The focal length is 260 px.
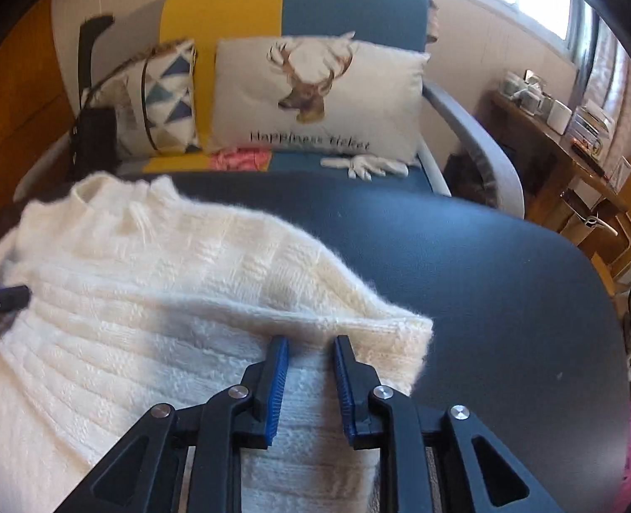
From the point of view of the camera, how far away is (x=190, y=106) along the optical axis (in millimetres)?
526

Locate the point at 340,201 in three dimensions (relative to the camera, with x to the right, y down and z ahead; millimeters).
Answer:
(20, -42, 195)

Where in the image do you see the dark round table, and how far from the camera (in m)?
(504,283), 0.156 m

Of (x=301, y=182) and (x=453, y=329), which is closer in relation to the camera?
(x=453, y=329)

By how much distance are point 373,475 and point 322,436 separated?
1.13 inches

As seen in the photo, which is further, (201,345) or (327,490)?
(201,345)

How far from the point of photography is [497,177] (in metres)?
0.288

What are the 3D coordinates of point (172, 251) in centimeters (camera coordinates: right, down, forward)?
(-9.2, -0.5, 14.8)

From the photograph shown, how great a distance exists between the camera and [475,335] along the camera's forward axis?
0.132 m

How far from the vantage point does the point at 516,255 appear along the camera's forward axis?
175 millimetres

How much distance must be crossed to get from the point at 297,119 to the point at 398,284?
0.479 meters

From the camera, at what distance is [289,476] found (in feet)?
0.241

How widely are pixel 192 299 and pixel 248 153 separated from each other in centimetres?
51.9

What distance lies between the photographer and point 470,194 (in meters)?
0.866

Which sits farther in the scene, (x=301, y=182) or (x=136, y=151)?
(x=136, y=151)

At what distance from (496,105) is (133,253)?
1.165 metres

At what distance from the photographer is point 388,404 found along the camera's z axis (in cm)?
6.6

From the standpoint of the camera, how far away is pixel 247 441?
0.191ft
